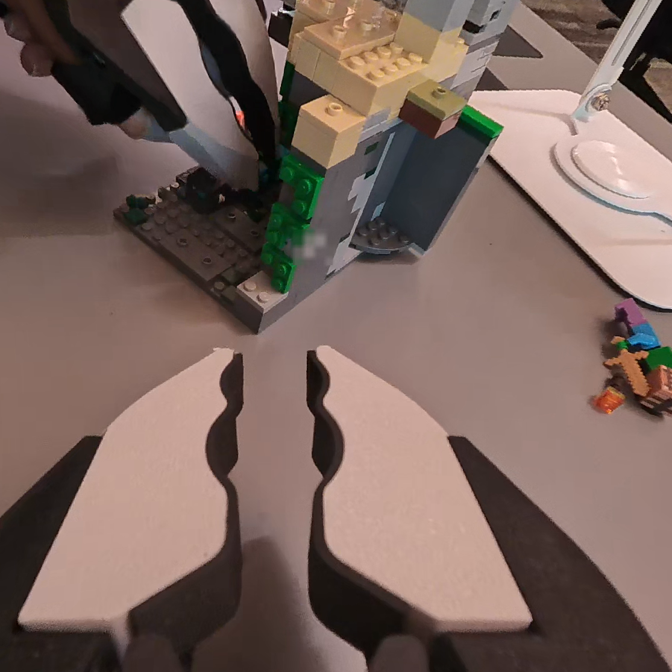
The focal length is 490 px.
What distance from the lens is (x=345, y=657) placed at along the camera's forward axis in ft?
0.46

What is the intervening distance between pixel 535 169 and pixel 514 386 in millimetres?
196

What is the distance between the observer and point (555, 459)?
21.5 cm

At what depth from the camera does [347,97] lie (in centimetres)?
17.0

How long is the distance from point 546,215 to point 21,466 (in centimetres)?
32.8

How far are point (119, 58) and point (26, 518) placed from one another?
0.16 m

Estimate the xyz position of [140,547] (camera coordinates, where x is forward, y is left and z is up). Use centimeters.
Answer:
(6.6, 2.9, -3.2)

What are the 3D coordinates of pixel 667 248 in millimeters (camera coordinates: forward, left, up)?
(347, -206, 52)

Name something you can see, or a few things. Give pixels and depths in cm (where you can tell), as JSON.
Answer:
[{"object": "lego build", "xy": [354, 158], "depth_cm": 18.0}, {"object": "green vine strip", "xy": [291, 220]}, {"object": "dark grey baseplate", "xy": [191, 239], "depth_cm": 22.6}]

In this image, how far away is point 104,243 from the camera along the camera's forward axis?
219 millimetres

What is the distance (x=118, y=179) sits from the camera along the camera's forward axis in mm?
249

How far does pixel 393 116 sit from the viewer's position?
0.607 feet

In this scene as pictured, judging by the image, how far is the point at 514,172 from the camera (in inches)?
14.04

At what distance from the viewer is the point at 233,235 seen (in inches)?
9.35
